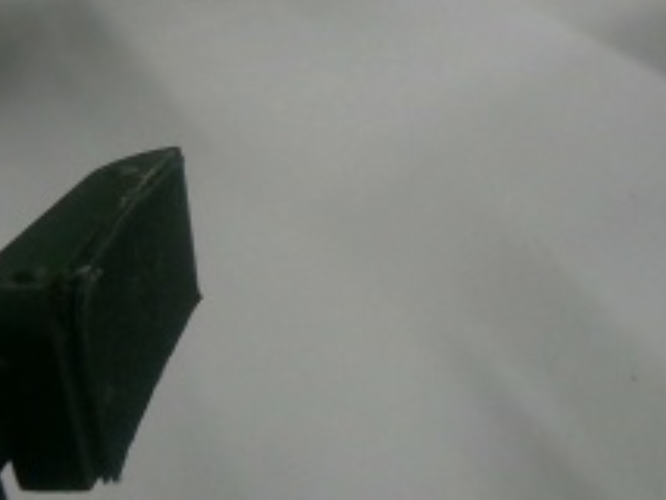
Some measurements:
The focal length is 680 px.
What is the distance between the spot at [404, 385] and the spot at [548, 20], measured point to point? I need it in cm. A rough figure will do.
Close to 16 centimetres.

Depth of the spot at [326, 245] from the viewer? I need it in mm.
231 millimetres.

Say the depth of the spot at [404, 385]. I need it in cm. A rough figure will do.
Roughly 19 centimetres from the viewpoint.

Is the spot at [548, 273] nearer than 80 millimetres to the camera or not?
No.

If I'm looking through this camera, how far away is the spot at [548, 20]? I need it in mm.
Around 262 millimetres.

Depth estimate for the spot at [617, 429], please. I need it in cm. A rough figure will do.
It's 17 centimetres away.

